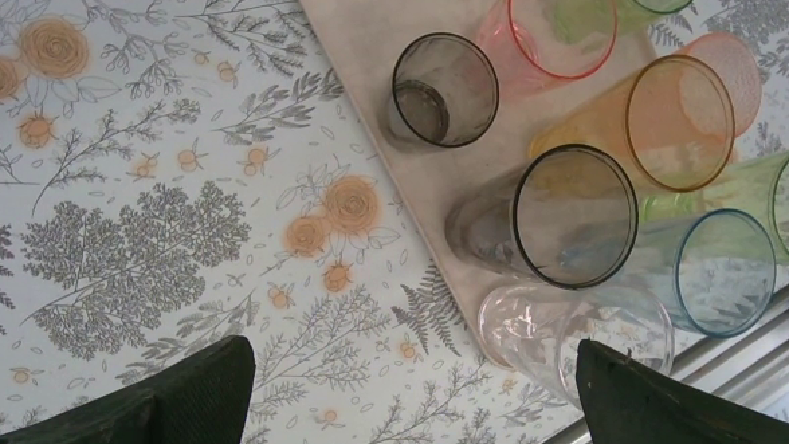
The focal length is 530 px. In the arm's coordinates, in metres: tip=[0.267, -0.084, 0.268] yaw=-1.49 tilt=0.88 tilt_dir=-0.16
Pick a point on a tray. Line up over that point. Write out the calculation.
Tray: pixel (366, 7)
Spot straight below the gripper: (320, 300)
Offset right in the image ≈ 0.035 m
Offset up in the image ≈ 0.224 m
Image right, in the arm's axes = (cos(yaw), sin(yaw)) = (cos(-1.49), sin(-1.49)) = (0.081, -0.997)
Image up, in the arm's axes = (-sin(yaw), cos(yaw)) = (0.997, 0.081)
Move = offset right × image right + offset up × image up = 0.035 × (0.081, -0.997) + 0.224 × (0.997, 0.081) = (0.226, -0.017) m
New position = tip + move = (0.267, -0.084) + (0.226, -0.017) = (0.493, -0.101) m
Length of the move = √(0.226² + (-0.017)²) = 0.227 m
Already lined up (within 0.02 m)? 0.227 ≥ 0.02, so no
